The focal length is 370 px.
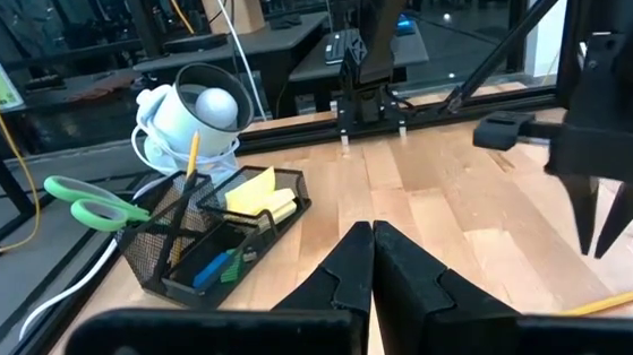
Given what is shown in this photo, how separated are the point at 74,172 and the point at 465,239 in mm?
3272

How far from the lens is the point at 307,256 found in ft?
1.38

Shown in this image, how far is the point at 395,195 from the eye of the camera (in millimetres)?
494

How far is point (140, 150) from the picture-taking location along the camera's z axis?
54.2cm

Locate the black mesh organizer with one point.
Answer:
[216,248]

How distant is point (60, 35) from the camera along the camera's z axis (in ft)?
9.93

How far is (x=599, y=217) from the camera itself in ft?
1.25

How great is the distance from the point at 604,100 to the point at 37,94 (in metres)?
2.60

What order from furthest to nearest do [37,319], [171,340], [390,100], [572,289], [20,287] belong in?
[20,287] → [390,100] → [37,319] → [572,289] → [171,340]

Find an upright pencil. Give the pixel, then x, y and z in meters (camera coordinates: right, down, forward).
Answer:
[194, 152], at (-0.144, -0.030, 0.441)

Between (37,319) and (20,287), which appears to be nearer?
(37,319)

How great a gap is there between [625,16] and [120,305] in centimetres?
49.9

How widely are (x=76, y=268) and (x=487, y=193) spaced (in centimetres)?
206.0

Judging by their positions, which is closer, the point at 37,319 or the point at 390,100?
the point at 37,319

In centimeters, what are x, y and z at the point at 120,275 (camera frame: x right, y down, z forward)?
(-23.4, 11.7, 45.3)

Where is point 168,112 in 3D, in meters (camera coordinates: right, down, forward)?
(-0.192, -0.085, 0.487)

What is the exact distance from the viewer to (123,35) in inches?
119.85

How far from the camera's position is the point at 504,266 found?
35.0 cm

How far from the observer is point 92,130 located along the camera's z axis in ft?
10.84
